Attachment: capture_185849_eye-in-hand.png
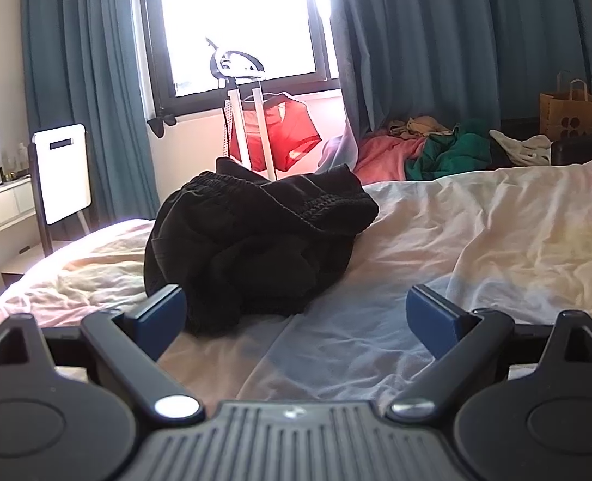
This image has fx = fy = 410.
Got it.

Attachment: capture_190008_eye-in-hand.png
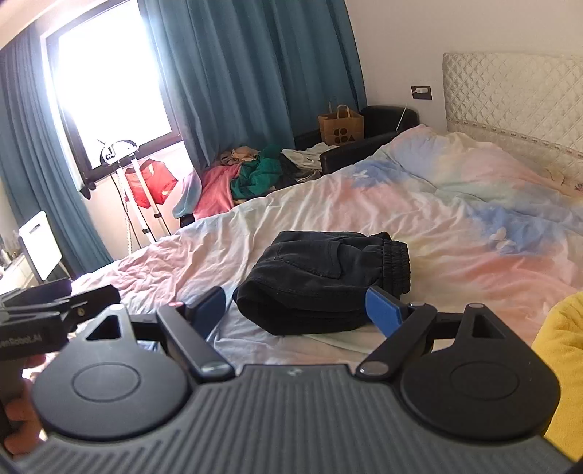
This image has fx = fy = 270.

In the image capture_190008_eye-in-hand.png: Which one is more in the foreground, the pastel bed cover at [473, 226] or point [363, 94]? the pastel bed cover at [473, 226]
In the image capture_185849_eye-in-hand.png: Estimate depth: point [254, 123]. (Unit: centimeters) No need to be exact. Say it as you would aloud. one hundred fifty-five centimetres
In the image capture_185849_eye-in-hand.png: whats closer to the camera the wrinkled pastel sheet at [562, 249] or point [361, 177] the wrinkled pastel sheet at [562, 249]
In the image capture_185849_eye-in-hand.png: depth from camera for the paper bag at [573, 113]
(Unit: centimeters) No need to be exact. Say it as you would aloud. one hundred forty-three centimetres
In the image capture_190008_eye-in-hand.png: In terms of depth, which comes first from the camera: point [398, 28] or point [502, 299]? point [502, 299]
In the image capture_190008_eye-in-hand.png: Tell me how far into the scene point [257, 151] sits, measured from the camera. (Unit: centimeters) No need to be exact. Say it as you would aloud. one hundred eighty-one centimetres
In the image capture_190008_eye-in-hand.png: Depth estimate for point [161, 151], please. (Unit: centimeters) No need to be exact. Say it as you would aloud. one hundred eighty-five centimetres
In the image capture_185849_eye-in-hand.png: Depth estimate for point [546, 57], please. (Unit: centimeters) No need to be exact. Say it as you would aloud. one hundred sixty centimetres
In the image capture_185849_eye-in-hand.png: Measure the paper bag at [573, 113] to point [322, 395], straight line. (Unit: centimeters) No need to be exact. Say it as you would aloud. one hundred seventy-six centimetres
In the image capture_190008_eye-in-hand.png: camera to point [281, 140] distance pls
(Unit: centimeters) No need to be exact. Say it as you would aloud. one hundred ninety-four centimetres
